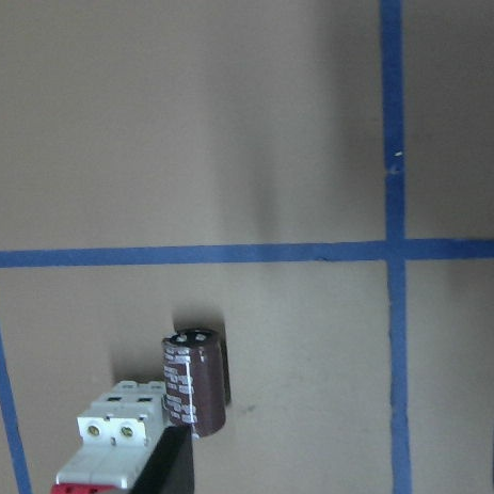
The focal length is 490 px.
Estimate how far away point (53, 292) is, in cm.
29.6
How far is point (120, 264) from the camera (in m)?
0.286
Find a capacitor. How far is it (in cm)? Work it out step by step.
Position in the image: (192, 352)
Opposite edges: (191, 329), (197, 435)
Size in pixels = sqrt((197 - 191)^2 + (435 - 329)^2) = 106 px
Actual size ≈ 5.9 cm
Depth = focal length * actual size / size in pixels = 490 * 5.9 / 106 = 27.3 cm
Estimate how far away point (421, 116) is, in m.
0.249
